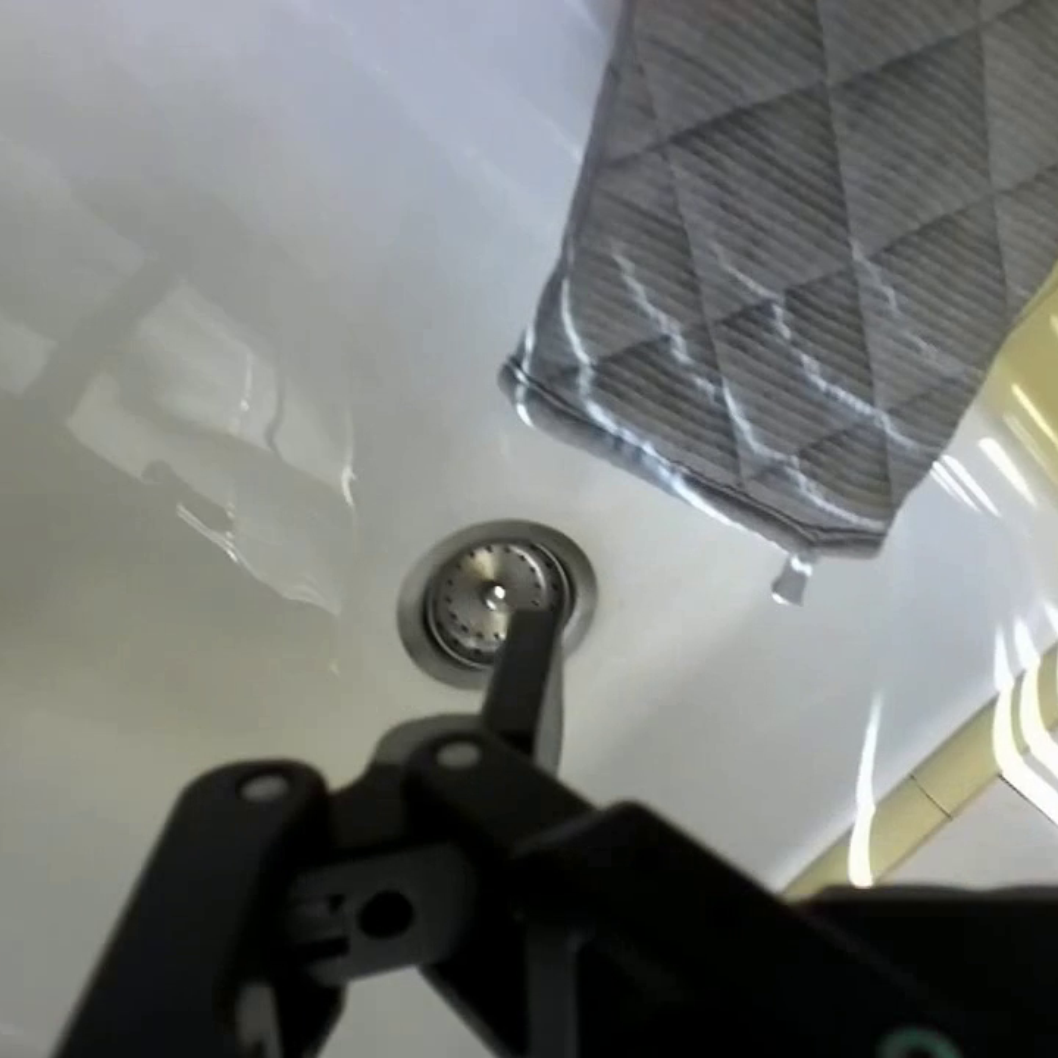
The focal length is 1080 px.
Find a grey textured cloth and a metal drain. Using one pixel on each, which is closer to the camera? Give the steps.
Grey textured cloth: at (847, 144), depth: about 29.3 cm
Metal drain: at (507, 567), depth: about 59.7 cm
Comparison: 29.3 < 59.7
Closer to the camera: grey textured cloth
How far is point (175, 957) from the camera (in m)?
0.086
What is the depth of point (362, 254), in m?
0.486
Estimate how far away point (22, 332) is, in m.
0.465
